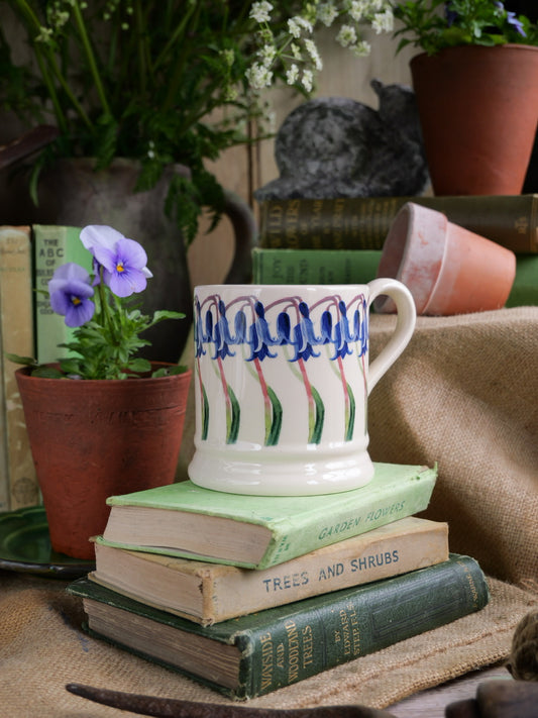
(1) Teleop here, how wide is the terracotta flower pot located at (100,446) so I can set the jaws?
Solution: To fit around the terracotta flower pot located at (100,446), the fingers should spread 8.9 centimeters.
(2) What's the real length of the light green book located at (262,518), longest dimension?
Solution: The maximum extent of the light green book located at (262,518) is roughly 14.6 centimeters.
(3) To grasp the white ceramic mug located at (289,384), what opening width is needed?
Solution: The estimated width of the white ceramic mug located at (289,384) is 8.5 centimeters.
